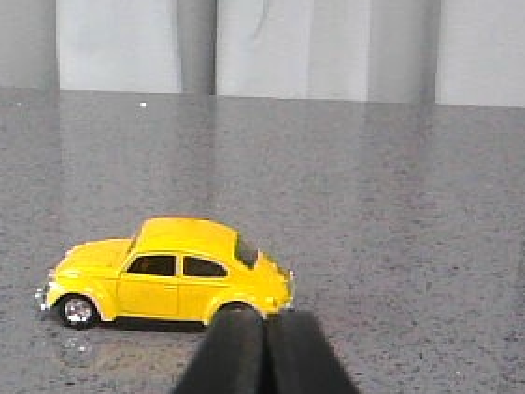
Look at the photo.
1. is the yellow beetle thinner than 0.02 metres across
No.
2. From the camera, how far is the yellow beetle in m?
Approximately 0.390 metres.
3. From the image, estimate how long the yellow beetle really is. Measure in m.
Approximately 0.101 metres.
